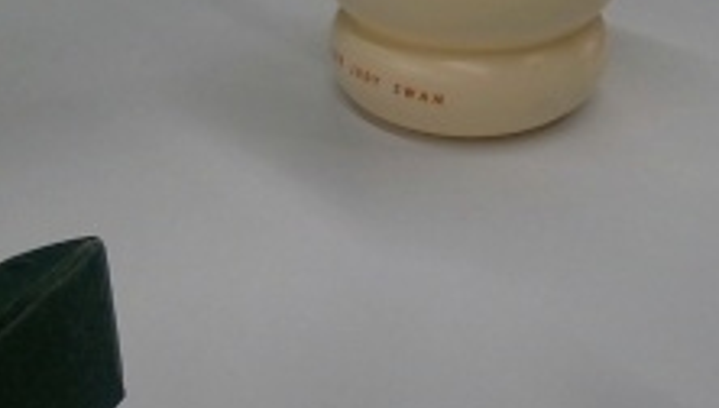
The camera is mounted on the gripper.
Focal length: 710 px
Report the depth value at pixel (646, 72). Round it. Tell me briefly. -> That's 11 inches.
Can you tell if pixel (338, 403) is more than 3 inches away from the camera? True or false? -> true
Tell me how far it is between pixel (11, 21) and pixel (173, 173). Round it. Tell me briefly. -> It's about 6 inches.
How far off is pixel (513, 328) from whoever took this picture? Round it. Tell me briefly. -> Pixel (513, 328) sits about 7 inches away.
Distance to pixel (173, 173) exceeds distance to pixel (309, 283) by how much? Round it. Tell me briefly. -> My estimate is 2 inches.
Pixel (153, 263) is it farther from camera than pixel (11, 21)? True or false? -> false
How distant is pixel (646, 72) from pixel (513, 328)? Round it. Tell me briefly. -> About 6 inches.
